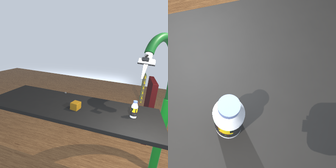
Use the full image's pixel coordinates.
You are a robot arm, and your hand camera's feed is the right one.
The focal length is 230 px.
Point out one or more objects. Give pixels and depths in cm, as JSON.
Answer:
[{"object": "bottle", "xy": [228, 116], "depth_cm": 28.7}]

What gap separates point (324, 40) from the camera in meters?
0.497

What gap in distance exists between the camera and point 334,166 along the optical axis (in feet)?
1.333

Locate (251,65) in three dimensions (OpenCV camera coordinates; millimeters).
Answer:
(-1, -38, 460)

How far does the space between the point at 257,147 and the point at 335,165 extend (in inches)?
5.23

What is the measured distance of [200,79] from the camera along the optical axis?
0.438 metres

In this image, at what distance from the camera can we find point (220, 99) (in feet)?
0.964

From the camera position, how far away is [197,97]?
1.392 feet

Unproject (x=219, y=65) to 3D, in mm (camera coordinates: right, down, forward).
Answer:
(-65, -37, 453)

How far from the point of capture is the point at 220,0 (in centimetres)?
158.6

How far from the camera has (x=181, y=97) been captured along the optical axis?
42.1 centimetres

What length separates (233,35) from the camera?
0.482m
